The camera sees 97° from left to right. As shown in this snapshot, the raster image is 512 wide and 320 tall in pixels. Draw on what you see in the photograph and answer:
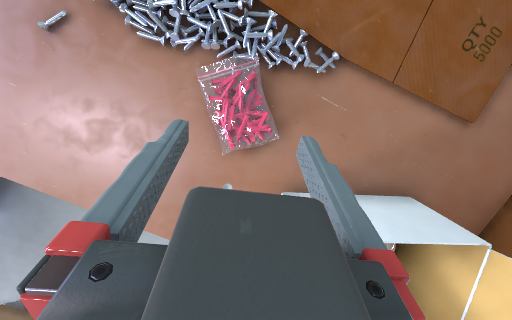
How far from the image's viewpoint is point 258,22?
0.269 meters

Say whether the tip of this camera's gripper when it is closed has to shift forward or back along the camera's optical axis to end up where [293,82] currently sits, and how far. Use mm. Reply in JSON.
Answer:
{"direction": "forward", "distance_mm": 122}

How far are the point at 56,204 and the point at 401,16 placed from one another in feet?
4.730

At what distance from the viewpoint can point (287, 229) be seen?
0.043 meters

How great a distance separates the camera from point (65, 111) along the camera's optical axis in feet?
0.923

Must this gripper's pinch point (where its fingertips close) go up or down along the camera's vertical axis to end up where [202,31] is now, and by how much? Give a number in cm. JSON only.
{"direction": "up", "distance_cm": 13.0}

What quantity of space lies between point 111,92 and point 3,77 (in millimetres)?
121

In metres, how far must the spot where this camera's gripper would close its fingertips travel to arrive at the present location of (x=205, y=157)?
0.153

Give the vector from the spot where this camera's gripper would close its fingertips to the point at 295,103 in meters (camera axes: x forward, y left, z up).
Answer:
(0.129, -0.060, 0.058)

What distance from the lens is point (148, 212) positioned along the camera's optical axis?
100mm

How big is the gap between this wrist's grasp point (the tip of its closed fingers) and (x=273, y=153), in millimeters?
148

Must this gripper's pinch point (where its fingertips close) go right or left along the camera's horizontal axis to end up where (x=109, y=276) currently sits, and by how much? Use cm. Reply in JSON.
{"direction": "left", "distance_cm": 2.5}

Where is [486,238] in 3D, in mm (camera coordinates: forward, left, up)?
(371, -375, -128)

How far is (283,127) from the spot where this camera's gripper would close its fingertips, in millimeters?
146

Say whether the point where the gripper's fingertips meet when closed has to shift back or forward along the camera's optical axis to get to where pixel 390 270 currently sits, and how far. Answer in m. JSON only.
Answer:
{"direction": "back", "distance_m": 0.092}

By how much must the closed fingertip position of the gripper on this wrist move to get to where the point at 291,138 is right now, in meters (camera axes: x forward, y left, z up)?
(0.141, -0.056, 0.013)

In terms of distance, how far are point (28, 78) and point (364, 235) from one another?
0.381 metres

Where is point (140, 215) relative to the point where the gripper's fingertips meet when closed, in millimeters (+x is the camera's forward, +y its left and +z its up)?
(-77, 38, -38)

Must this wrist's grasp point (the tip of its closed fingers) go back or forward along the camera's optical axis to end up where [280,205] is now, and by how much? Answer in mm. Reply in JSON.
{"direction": "back", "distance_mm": 119}

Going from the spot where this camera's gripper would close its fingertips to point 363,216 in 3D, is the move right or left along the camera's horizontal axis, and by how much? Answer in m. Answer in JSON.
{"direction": "right", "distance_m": 0.055}
